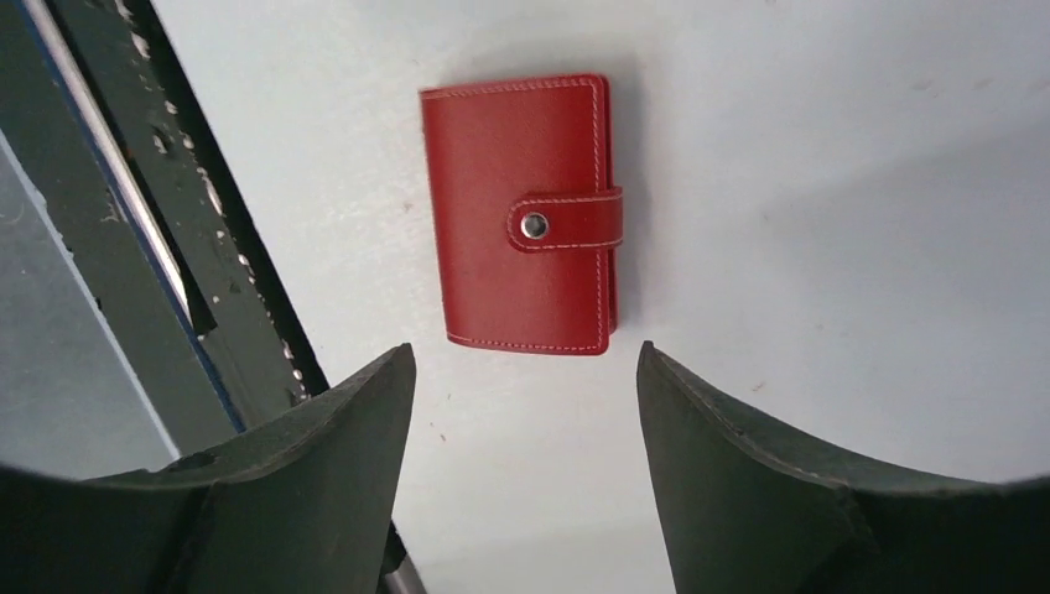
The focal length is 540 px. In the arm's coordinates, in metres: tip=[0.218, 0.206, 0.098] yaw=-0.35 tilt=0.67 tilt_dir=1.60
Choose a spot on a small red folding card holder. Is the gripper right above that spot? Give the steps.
Small red folding card holder: pixel (526, 198)
Where the gripper would land: (569, 299)
Offset right in the image ≈ -0.015 m
Offset up in the image ≈ 0.038 m
Image right, in the arm's axes = (cos(yaw), sin(yaw)) = (cos(-0.35), sin(-0.35)) = (0.939, -0.343)
Image up, in the arm's axes = (-sin(yaw), cos(yaw)) = (0.343, 0.939)
Move = offset right * image right + offset up * image up = -0.015 * (0.939, -0.343) + 0.038 * (0.343, 0.939) = (-0.001, 0.041) m
Goal = tip + move = (0.218, 0.206) + (-0.001, 0.041) = (0.217, 0.247) m
Length of the move = sqrt((-0.001)^2 + 0.041^2) = 0.041 m
Lined up (within 0.02 m)? 0.041 >= 0.02, so no
